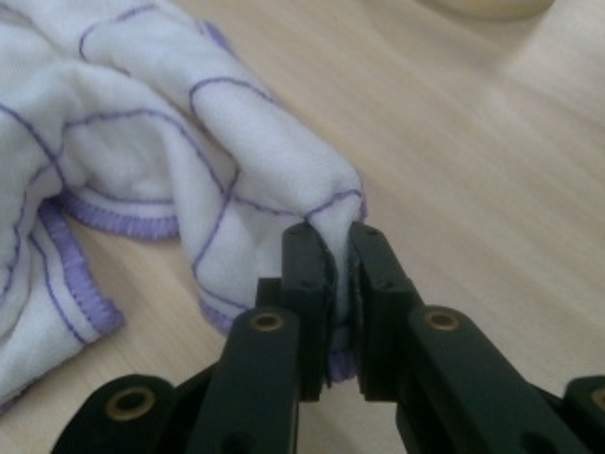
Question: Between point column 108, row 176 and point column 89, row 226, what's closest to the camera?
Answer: Measured from the camera, the closer of point column 108, row 176 and point column 89, row 226 is point column 108, row 176.

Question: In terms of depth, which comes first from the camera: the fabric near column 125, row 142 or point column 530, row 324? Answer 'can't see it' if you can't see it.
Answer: Weighing the fabric near column 125, row 142 against point column 530, row 324 for camera distance, the nearer is the fabric near column 125, row 142.

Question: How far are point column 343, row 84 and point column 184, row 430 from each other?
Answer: Going straight from point column 343, row 84 to point column 184, row 430 covers 14.1 centimetres.

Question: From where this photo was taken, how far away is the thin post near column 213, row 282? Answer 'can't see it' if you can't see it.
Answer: can't see it

